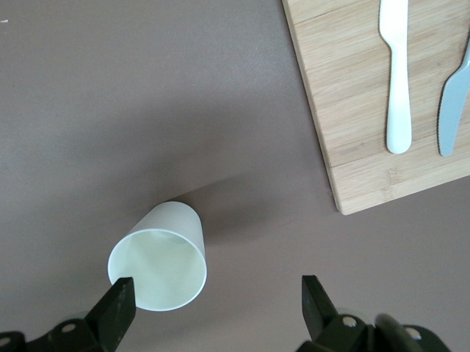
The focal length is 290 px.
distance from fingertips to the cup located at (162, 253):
14.1 cm
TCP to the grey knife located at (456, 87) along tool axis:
10.2 cm
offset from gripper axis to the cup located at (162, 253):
6.3 cm left and 3.2 cm down
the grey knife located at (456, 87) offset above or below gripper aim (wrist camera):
12.9 cm up
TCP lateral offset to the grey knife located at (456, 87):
20.9 cm right
